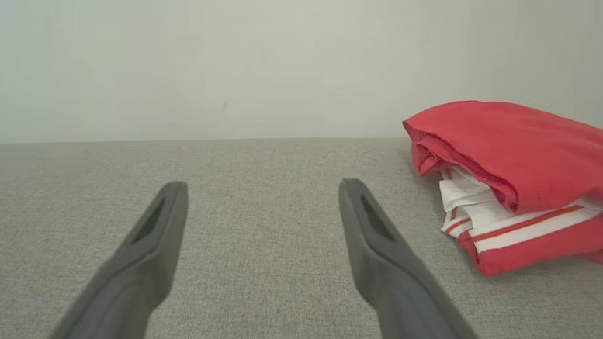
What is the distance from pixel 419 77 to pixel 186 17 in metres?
0.37

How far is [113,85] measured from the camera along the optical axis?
2.023 ft

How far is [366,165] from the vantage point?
401 mm

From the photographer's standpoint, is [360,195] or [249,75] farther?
[249,75]

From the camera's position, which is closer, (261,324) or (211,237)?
(261,324)

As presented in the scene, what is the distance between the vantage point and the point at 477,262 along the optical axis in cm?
25.9

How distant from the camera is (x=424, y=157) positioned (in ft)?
1.17

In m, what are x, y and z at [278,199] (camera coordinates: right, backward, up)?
(-0.020, -0.336, -0.026)

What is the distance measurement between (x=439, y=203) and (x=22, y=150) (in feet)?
1.52

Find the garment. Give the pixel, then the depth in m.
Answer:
[555, 183], 0.255 m

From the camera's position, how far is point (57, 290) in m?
0.24

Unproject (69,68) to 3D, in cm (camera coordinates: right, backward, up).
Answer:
(-38.1, -60.4, 16.7)

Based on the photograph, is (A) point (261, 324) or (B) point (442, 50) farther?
(B) point (442, 50)

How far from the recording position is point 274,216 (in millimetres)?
314

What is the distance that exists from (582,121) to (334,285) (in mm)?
594

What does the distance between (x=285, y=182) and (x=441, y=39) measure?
0.38 meters

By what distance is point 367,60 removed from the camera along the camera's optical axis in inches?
23.61

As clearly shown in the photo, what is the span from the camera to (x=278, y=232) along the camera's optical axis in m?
0.29
